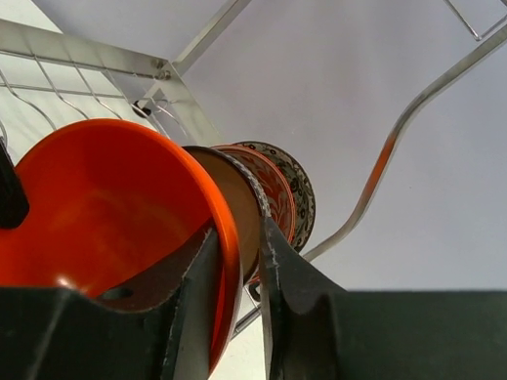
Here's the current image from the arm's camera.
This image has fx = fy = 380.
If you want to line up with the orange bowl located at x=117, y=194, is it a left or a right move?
left
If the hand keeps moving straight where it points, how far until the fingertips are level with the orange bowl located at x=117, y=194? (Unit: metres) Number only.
0.019
